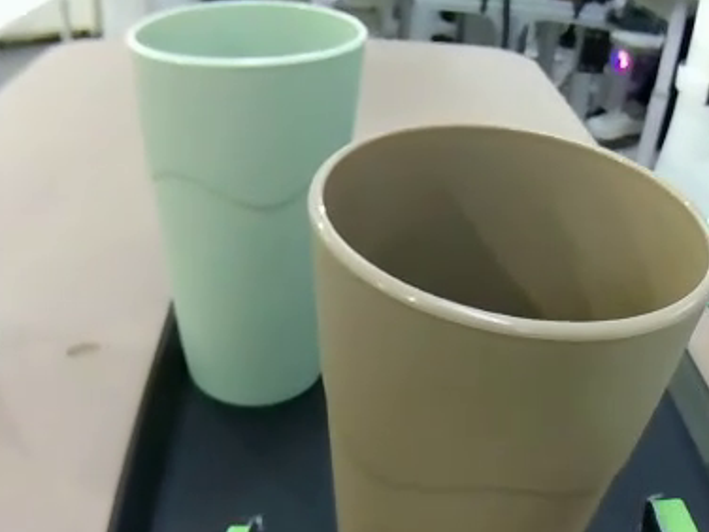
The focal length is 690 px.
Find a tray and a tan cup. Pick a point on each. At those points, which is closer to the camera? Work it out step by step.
Tray: at (212, 465), depth: about 26.9 cm
Tan cup: at (517, 285), depth: about 18.9 cm
Depths: 18.9 < 26.9
Closer to the camera: tan cup
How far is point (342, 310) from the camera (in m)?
0.125
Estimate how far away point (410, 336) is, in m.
0.114
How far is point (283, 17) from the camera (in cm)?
26.3
